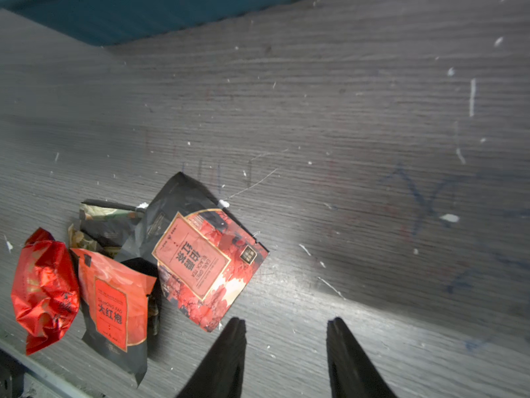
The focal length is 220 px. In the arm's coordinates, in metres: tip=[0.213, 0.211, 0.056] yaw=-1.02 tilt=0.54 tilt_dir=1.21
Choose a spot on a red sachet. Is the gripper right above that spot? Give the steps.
Red sachet: pixel (46, 295)
Spot straight below the gripper: (319, 283)
Offset right in the image ≈ -0.198 m
Offset up in the image ≈ -0.021 m
Image right, in the arm's axes = (cos(yaw), sin(yaw)) = (cos(-1.02), sin(-1.02)) = (0.523, -0.852)
Image up, in the arm's axes = (-sin(yaw), cos(yaw)) = (0.852, 0.523)
Move = offset right · image right + offset up · image up = -0.198 · (0.523, -0.852) + (-0.021) · (0.852, 0.523) = (-0.121, 0.158) m
Goal = tip + move = (0.213, 0.211) + (-0.121, 0.158) = (0.092, 0.369) m
Distance to move = √((-0.121)² + 0.158²) = 0.199 m
Lined up (within 0.02 m)? 0.199 ≥ 0.02, so no
